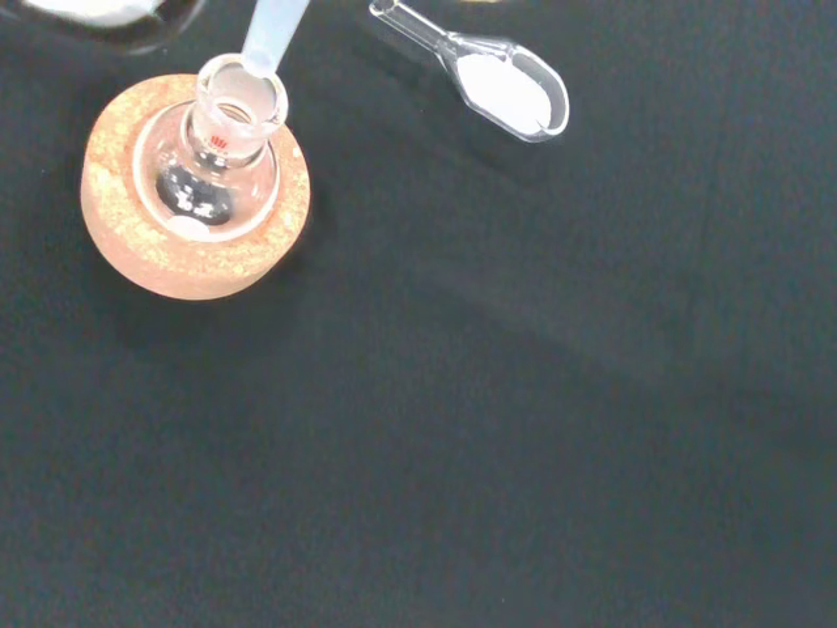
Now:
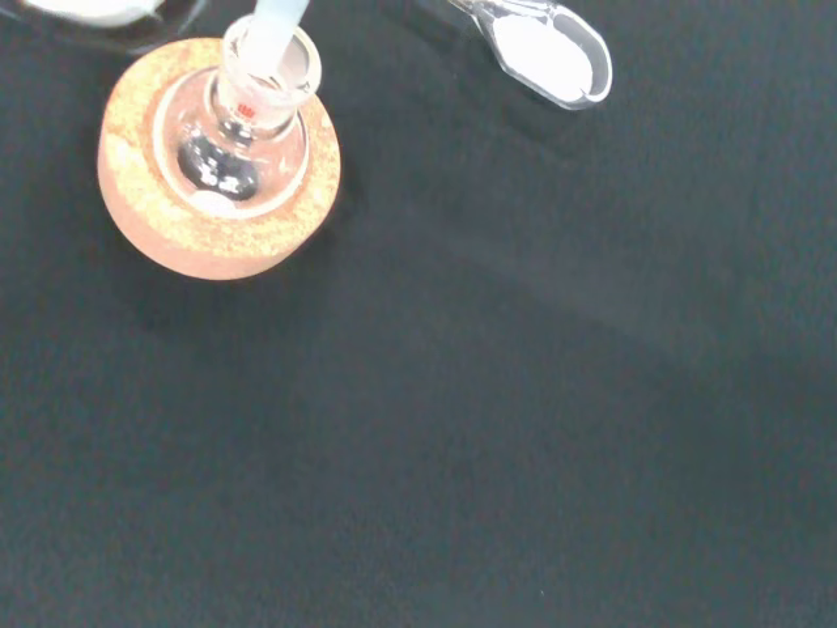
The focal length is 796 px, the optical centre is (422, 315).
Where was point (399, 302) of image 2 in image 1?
[367, 322]
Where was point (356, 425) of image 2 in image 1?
[324, 439]
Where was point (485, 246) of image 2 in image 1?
[450, 269]
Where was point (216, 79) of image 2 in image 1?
[191, 112]
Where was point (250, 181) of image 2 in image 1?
[224, 207]
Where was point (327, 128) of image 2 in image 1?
[298, 158]
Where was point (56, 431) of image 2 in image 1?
[37, 442]
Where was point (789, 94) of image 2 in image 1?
[739, 129]
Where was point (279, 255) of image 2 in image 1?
[251, 276]
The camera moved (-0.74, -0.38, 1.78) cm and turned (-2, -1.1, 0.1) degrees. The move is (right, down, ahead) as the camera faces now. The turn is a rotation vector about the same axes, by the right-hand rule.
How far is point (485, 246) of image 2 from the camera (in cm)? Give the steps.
In image 1: (450, 269)
Lens distortion: small
Corrected for the turn = (450, 269) rotated by (2, 1.1, -0.1) degrees = (465, 241)
Parallax in x = 465 − 485 = -20 px
Pixels from centre = 465 − 422 = 43 px
Depth = (focal length × move right − pixels from centre × move ahead) ÷ parallax = (796 × (-0.74) − 43 × 1.78) ÷ (-20) = (-589.04 − 76.54) ÷ (-20) = -665.58 ÷ (-20) = 33.3 cm
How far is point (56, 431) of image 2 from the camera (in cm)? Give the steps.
In image 1: (37, 442)
Lens distortion: small
Corrected for the turn = (37, 442) rotated by (2, 1.1, -0.1) degrees = (58, 413)
Parallax in y = 413 − 431 = -18 px
Pixels from centre = 413 − 315 = 98 px
Depth = (focal length × move down − pixels from centre × move ahead) ÷ parallax = (796 × (-0.38) − 98 × 1.78) ÷ (-18) = (-302.48 − 174.44) ÷ (-18) = -476.92 ÷ (-18) = 26.5 cm
